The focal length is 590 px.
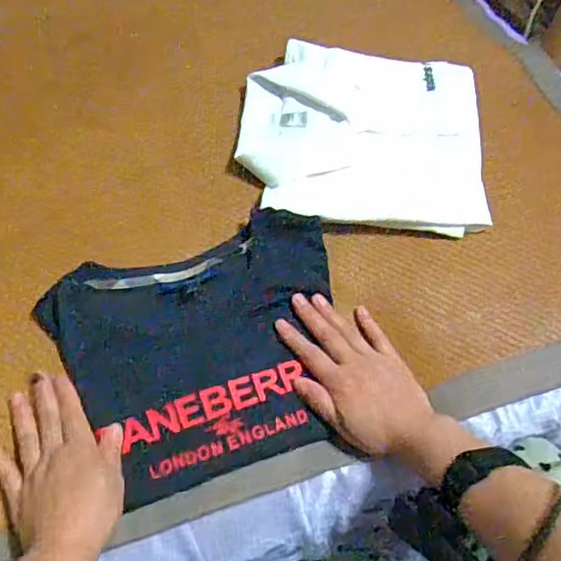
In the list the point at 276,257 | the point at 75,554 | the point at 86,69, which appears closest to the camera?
the point at 75,554

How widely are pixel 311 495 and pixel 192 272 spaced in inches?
9.24

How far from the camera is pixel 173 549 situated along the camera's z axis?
495 mm

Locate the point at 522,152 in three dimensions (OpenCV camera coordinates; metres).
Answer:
(0.270, -0.142, 0.658)

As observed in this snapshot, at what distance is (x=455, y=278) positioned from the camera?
23.33 inches

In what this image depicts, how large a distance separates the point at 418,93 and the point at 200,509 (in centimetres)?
49.1

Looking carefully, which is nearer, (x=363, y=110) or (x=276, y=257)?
(x=276, y=257)

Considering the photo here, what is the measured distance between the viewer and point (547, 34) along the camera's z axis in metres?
1.155

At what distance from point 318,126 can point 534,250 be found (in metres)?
0.261

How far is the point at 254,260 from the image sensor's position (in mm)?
581

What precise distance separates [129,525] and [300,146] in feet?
1.311

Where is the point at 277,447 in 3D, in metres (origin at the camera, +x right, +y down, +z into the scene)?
(-0.003, 0.143, 0.509)

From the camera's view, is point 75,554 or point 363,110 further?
point 363,110

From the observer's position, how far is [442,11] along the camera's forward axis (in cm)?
77.4

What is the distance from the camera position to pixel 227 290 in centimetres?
57.8

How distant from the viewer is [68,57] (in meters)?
0.724

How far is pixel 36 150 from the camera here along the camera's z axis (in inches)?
25.73

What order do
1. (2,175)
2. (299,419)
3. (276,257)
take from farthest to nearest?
1. (2,175)
2. (276,257)
3. (299,419)

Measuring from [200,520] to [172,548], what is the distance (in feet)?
0.102

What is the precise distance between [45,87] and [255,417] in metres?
0.466

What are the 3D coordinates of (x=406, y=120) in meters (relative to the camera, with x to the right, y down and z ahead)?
(0.136, -0.173, 0.638)

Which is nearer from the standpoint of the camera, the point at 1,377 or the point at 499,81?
the point at 1,377

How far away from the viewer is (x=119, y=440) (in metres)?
0.512
